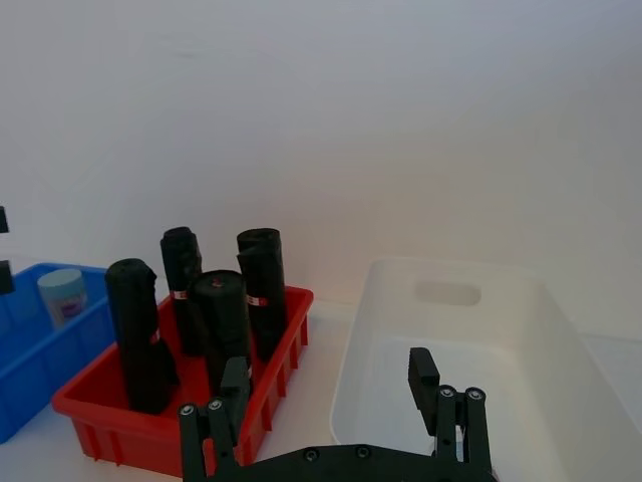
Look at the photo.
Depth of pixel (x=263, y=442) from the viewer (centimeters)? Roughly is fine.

38 cm

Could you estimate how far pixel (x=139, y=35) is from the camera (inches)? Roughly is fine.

21 in

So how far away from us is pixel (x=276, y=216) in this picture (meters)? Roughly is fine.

0.58 m

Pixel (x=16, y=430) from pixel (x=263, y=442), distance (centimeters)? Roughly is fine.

24 cm

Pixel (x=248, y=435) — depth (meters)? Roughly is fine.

0.30 m

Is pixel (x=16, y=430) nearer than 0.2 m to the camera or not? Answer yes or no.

no

